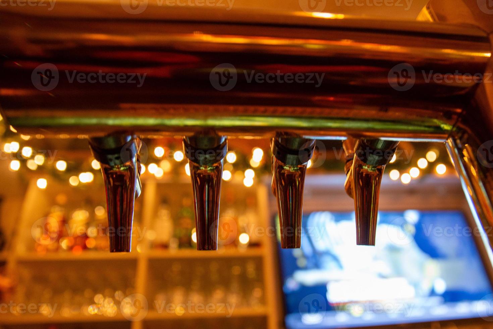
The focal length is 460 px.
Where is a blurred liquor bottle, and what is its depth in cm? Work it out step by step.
Location: (184, 224)
Edge pixels: (183, 247), (187, 197)
Size in pixels = sqrt((187 - 183)^2 + (247 - 197)^2) = 50 px
Actual size ≈ 26.0 cm
Depth = focal length * actual size / size in pixels = 460 * 26.0 / 50 = 239.2 cm
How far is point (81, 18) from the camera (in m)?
0.597
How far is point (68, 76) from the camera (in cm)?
58.9
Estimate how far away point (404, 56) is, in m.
0.614
